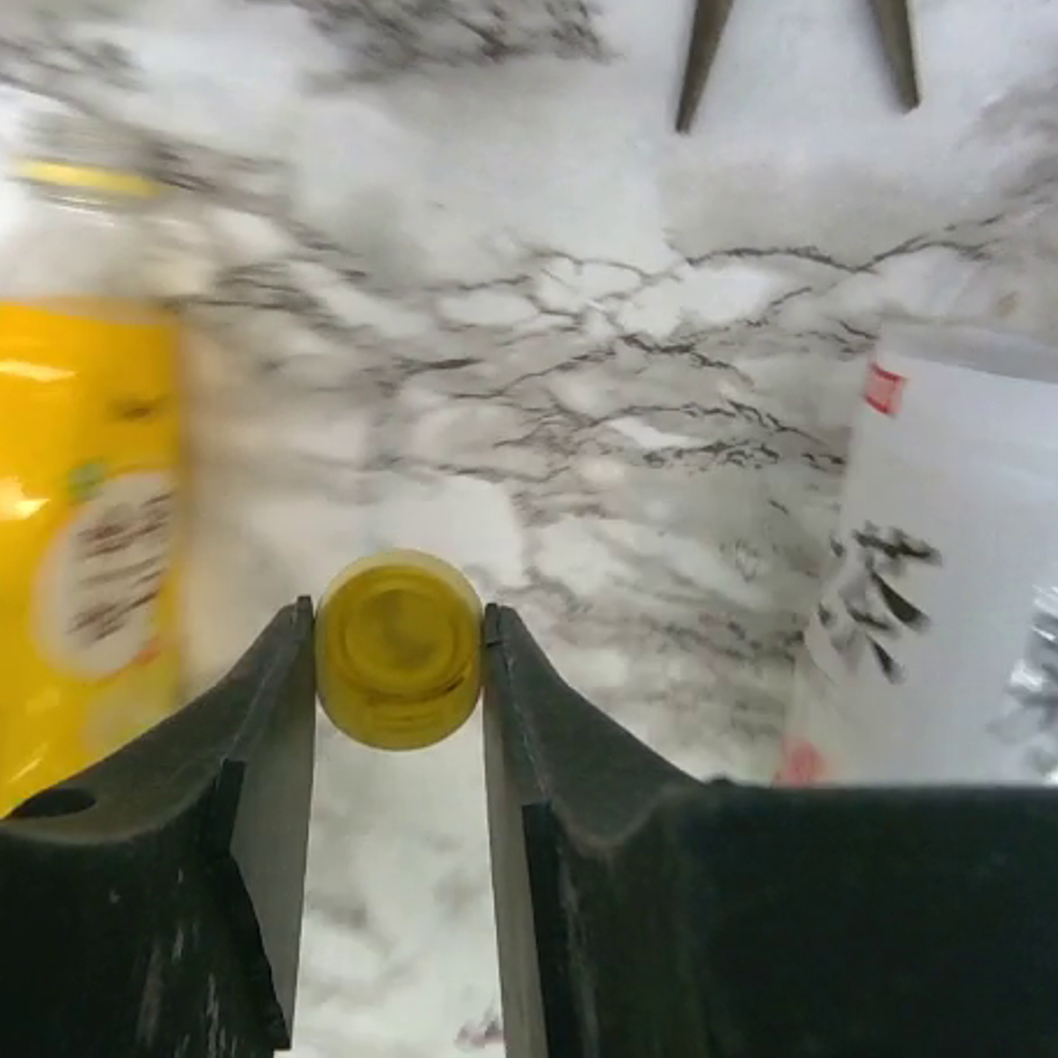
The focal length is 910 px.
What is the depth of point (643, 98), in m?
0.184
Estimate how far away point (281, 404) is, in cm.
23.6
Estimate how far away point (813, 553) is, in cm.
20.4
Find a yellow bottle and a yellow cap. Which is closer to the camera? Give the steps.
Yellow bottle: pixel (59, 669), depth: about 20.8 cm
Yellow cap: pixel (400, 616), depth: about 14.6 cm
Depths: 14.6 < 20.8
Answer: yellow cap
